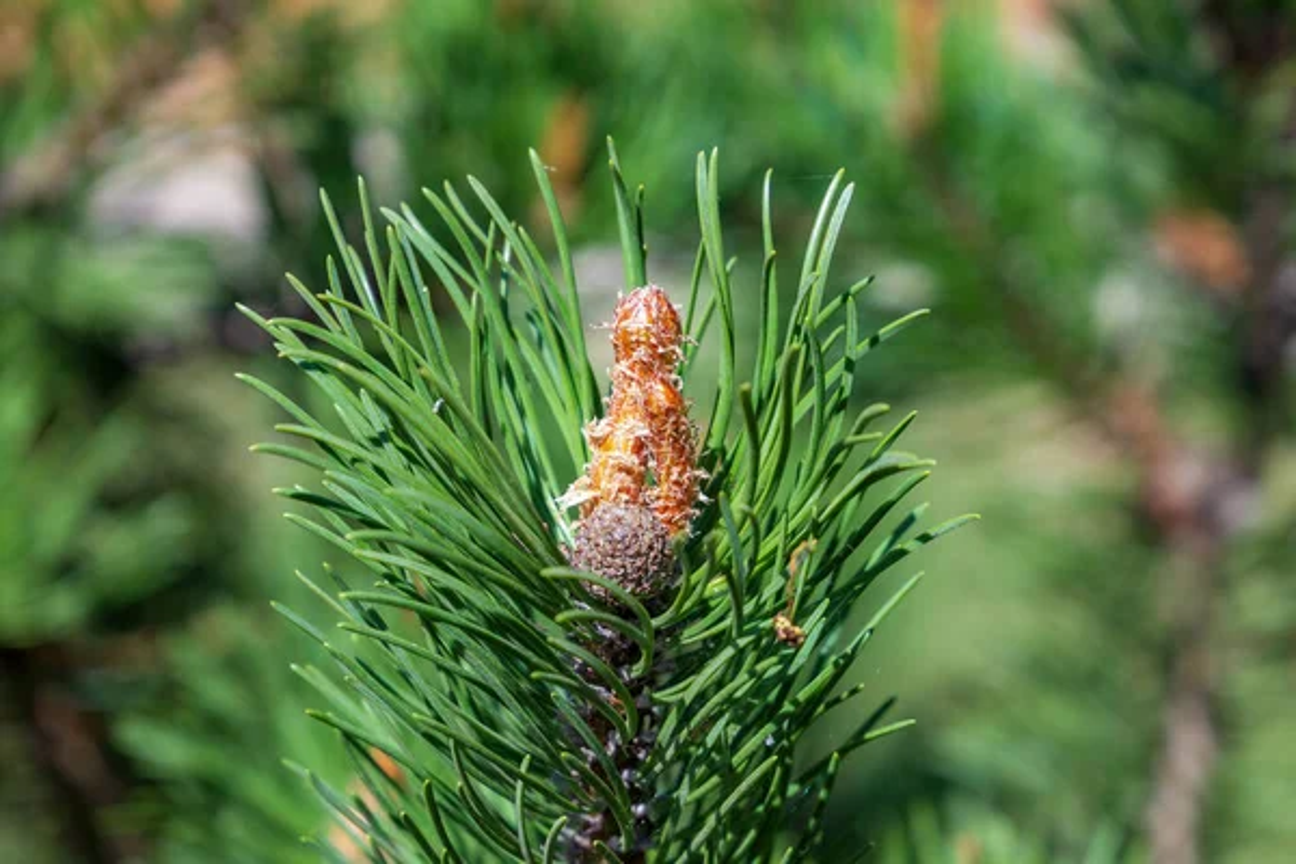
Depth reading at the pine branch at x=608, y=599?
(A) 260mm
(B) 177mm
(A) 260mm

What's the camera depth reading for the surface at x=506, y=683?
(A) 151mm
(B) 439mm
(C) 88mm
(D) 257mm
(D) 257mm

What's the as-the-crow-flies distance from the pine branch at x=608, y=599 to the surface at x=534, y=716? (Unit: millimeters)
17mm

